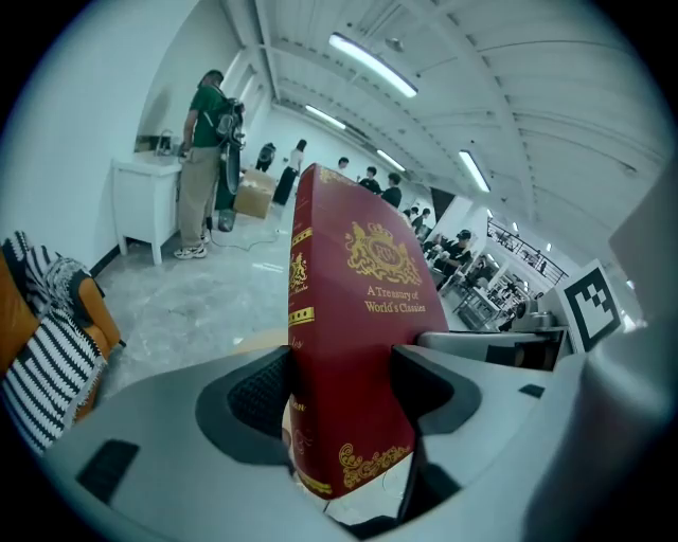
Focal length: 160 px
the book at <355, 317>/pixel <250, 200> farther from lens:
pixel <250, 200>
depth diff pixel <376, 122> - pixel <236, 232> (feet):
3.6
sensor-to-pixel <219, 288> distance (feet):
3.7
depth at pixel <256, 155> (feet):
12.1
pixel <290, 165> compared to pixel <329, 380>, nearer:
pixel <329, 380>
